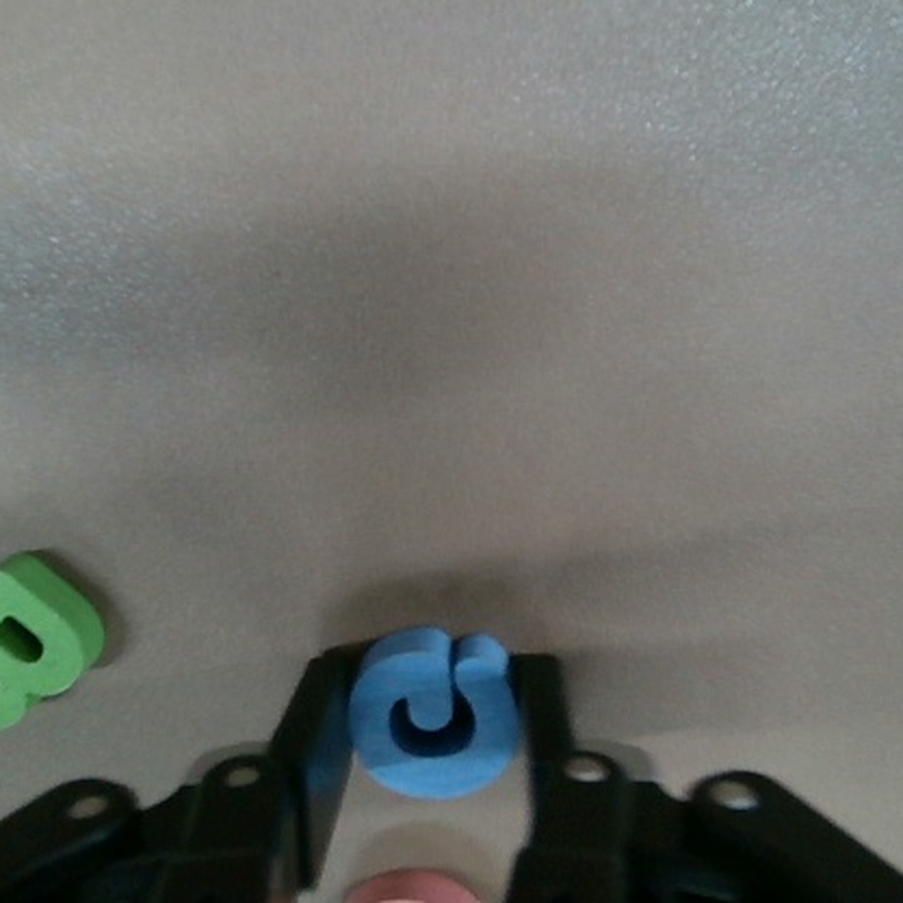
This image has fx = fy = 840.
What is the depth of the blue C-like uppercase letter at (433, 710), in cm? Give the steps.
Actual size ≈ 3.0 cm
Opposite edges: (433, 629), (433, 797)
Apparent size = 797 − 629 = 168 px
Depth = focal length × actual size ÷ apparent size = 840 × 3.0 ÷ 168 = 15.0 cm
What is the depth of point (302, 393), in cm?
14.3
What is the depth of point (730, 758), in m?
0.158
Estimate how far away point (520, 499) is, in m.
0.147
